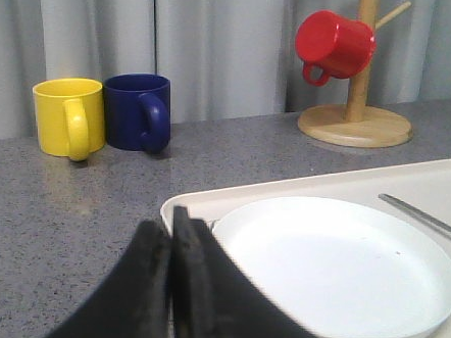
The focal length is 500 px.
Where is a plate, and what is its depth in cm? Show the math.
Pixel: (350, 271)
Edges: (247, 205), (437, 327)
Size in pixels = sqrt((437 - 247)**2 + (327 - 205)**2) = 226 px
True size ~ 18.1 cm
Depth = focal length * true size / size in pixels = 500 * 18.1 / 226 = 40.0 cm
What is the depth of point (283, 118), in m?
0.749
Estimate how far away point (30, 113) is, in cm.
71.1
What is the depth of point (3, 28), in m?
0.656
